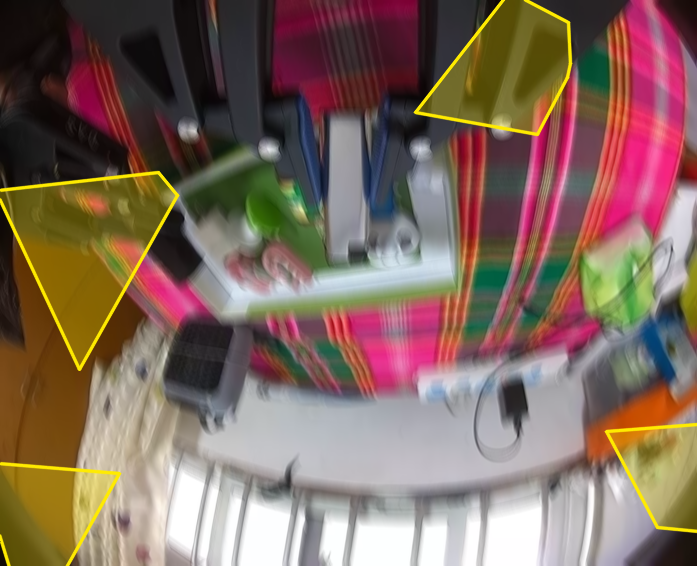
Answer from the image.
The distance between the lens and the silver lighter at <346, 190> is 5 inches.
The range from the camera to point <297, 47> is 5 inches.
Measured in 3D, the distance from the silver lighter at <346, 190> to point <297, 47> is 4 inches.
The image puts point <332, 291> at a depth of 9 inches.
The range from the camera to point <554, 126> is 5 inches.
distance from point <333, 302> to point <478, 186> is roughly 6 inches
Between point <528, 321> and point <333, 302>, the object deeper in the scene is point <528, 321>.
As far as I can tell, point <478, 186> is 7 inches from the camera.
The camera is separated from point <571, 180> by 6 inches.
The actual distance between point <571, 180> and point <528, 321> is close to 7 inches.
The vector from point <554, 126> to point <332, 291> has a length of 9 inches.
